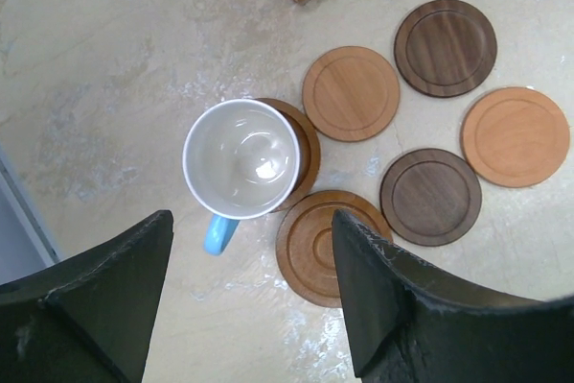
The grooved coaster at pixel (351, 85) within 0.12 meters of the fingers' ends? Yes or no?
No.
